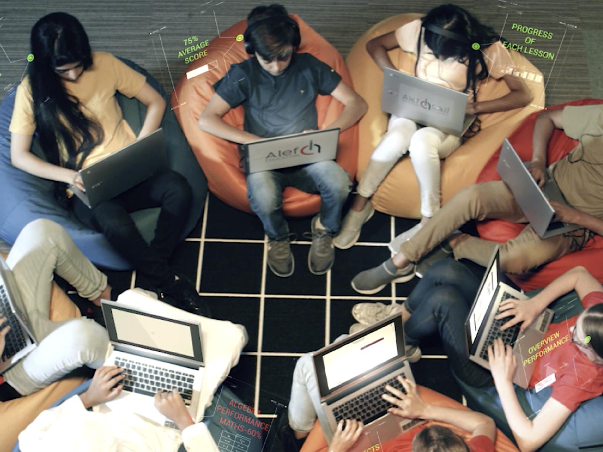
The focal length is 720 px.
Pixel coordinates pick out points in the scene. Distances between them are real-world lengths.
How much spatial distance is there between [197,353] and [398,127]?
1332 mm

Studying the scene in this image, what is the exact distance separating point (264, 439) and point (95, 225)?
112 centimetres

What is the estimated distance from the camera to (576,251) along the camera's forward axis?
9.72 ft

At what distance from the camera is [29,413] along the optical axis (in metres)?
2.50

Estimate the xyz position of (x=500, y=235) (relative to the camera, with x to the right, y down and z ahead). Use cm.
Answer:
(85, 4, 307)

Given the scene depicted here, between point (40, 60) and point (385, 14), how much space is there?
1.99 metres

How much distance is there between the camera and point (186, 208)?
122 inches

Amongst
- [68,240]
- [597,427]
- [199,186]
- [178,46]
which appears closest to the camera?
[597,427]

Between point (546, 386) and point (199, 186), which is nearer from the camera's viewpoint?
point (546, 386)

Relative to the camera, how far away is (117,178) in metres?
2.84

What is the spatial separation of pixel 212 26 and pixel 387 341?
2.21 meters

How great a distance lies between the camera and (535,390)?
2490 millimetres

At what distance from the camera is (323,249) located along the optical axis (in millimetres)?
3218

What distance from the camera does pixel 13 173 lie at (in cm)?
301

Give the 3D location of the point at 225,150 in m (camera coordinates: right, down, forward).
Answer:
(-0.33, -0.33, 3.15)

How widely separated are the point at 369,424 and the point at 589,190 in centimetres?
133

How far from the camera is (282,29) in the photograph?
9.44ft

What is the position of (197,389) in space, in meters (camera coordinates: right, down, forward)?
(-0.37, 0.58, 2.53)

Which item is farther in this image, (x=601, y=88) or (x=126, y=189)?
(x=601, y=88)

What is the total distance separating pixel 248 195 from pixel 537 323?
4.16 ft

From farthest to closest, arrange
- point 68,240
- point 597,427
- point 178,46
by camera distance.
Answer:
point 178,46, point 68,240, point 597,427

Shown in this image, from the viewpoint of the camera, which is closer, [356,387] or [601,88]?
[356,387]

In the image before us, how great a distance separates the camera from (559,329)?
8.47 feet
